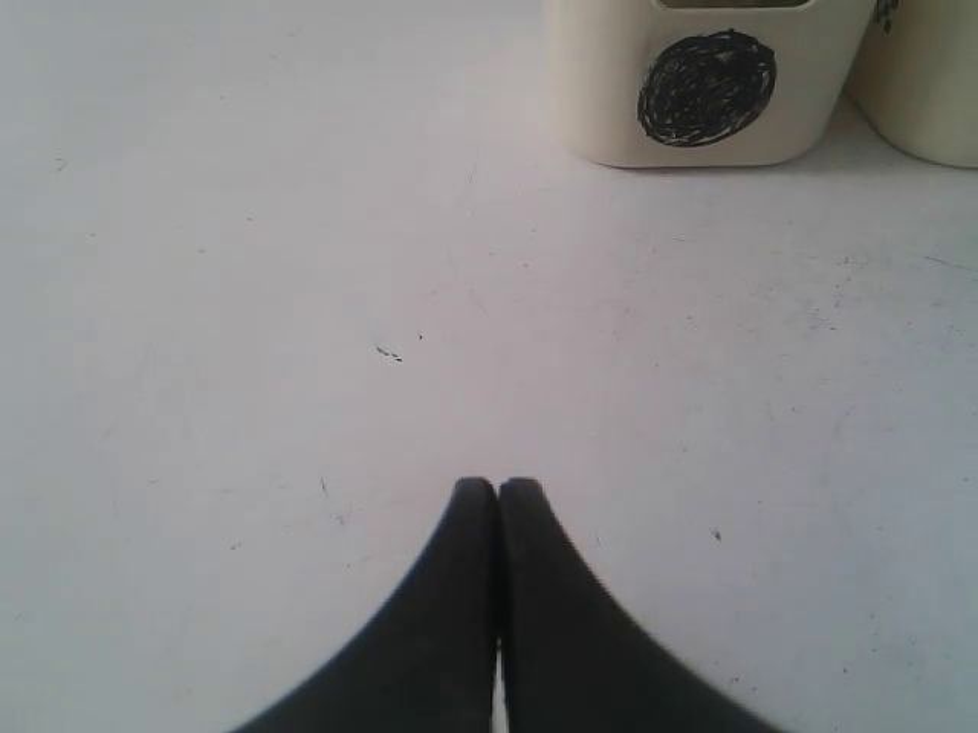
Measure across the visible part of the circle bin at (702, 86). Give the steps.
Physical size ≈ 15.1 cm
Edge pixels: (550, 83), (842, 83)
Size in the image = 842 - 550 = 292 px
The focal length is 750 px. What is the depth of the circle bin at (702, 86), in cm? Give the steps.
Depth = focal length * physical size / size in the image = 750 * 15.1 / 292 = 38.8 cm
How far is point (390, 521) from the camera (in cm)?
26.2
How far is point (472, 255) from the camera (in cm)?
37.2
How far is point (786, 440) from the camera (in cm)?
28.5
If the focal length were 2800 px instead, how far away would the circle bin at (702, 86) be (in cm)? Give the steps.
Depth = focal length * physical size / size in the image = 2800 * 15.1 / 292 = 144.8 cm
